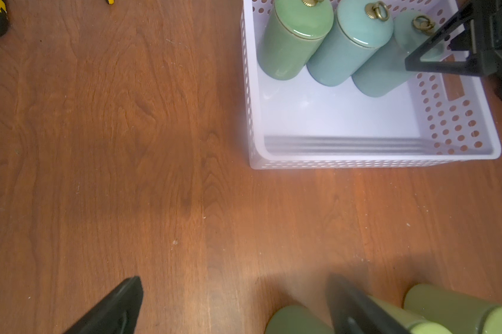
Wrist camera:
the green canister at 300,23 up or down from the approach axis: up
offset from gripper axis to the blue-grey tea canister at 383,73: right by 22.3 cm / up by 7.2 cm
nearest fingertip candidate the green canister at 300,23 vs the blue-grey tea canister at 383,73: the green canister
